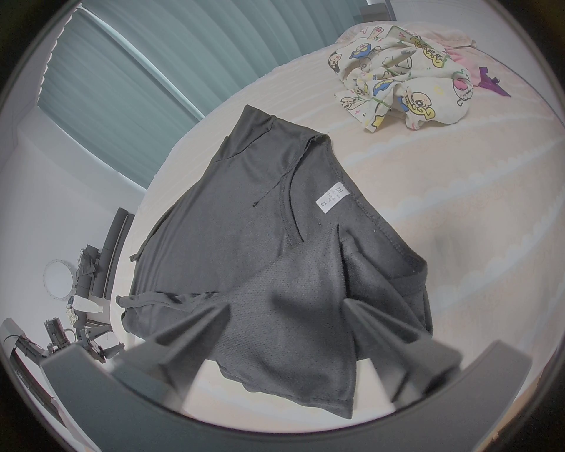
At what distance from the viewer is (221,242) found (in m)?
0.19

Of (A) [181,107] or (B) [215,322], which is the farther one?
(A) [181,107]

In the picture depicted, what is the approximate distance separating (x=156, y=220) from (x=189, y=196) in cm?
22.8

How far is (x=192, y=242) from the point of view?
225 mm

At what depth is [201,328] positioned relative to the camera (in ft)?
0.21

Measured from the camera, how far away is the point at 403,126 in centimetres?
13.5

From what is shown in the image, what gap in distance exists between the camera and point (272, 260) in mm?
144

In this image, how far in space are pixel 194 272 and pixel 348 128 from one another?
291mm

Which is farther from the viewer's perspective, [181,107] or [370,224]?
[181,107]

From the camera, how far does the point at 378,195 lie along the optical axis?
0.12 metres

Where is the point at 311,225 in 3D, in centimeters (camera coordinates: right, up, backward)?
(2.7, 0.0, -13.9)

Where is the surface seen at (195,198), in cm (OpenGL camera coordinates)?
(-17.7, 5.6, -28.4)

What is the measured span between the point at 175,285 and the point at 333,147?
30.7 cm

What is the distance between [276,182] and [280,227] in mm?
61

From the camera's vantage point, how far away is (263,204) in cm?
17.9

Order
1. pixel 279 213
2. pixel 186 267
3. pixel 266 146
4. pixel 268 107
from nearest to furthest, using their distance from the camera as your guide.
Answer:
pixel 279 213
pixel 186 267
pixel 266 146
pixel 268 107

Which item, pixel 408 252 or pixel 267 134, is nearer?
pixel 408 252

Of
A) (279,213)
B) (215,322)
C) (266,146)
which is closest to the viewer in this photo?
(215,322)

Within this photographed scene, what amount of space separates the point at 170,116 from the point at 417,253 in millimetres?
1933

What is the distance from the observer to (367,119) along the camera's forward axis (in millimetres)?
142

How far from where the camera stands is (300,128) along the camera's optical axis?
20.5cm

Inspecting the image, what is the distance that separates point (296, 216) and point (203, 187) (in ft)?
0.74

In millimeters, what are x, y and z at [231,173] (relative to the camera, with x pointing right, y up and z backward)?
(-86, 90, -246)
